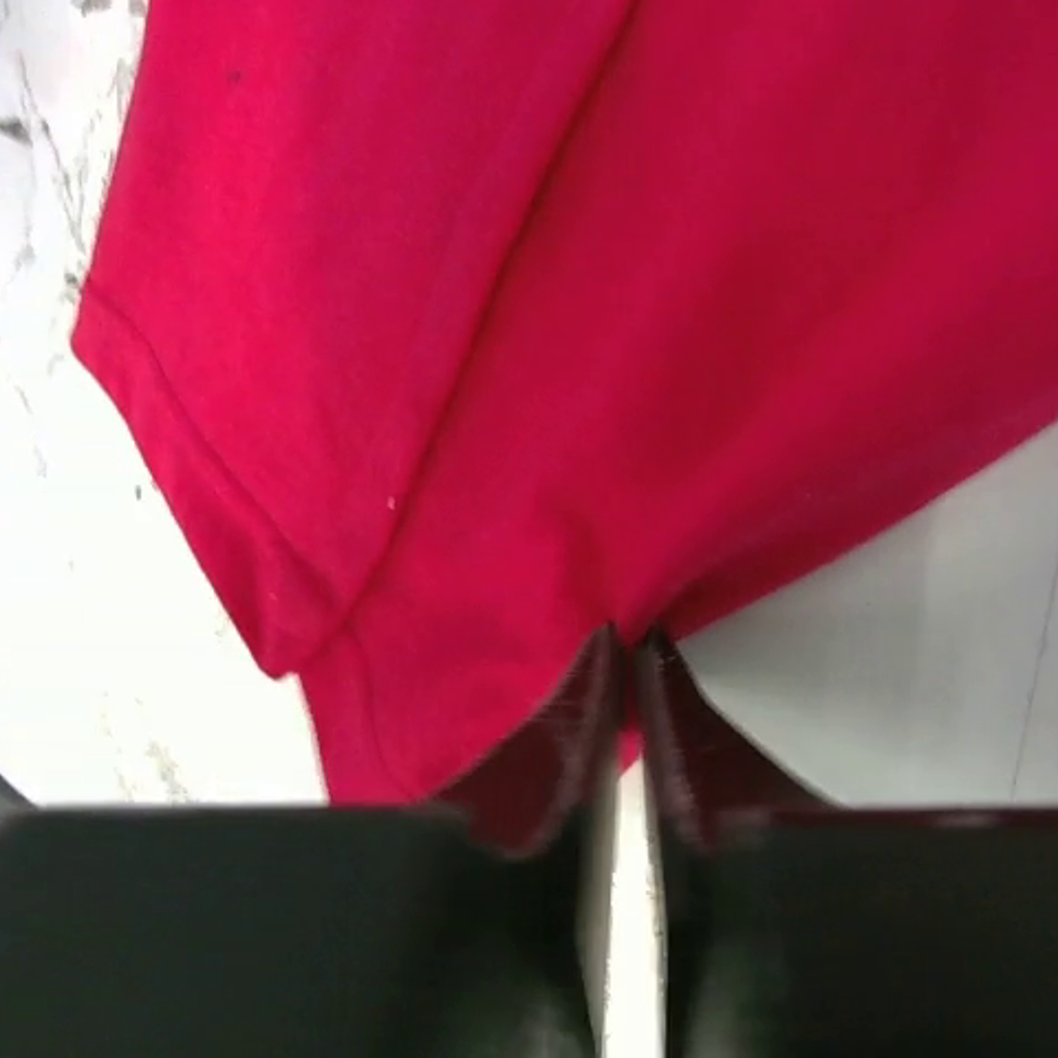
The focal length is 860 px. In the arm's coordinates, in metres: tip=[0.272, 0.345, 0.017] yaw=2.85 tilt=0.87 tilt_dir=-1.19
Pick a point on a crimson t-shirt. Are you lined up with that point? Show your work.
Crimson t-shirt: at (823, 289)
Where the gripper would land, going straight down: (636, 648)
Gap right in the image ~ 0.032 m
Gap up in the image ~ 0.060 m
Image right, in the arm's axes = (cos(yaw), sin(yaw)) = (cos(2.85), sin(2.85)) = (-0.958, 0.287)
Image up, in the arm's axes = (-sin(yaw), cos(yaw)) = (-0.287, -0.958)
Move = gap right * image right + gap up * image up = 0.032 * (-0.958, 0.287) + 0.060 * (-0.287, -0.958) = (-0.048, -0.048) m
Goal = tip + move = (0.272, 0.345) + (-0.048, -0.048) = (0.224, 0.297) m
Distance to move = sqrt((-0.048)**2 + (-0.048)**2) = 0.068 m
Lined up (within 0.02 m)? 0.068 >= 0.02, so no
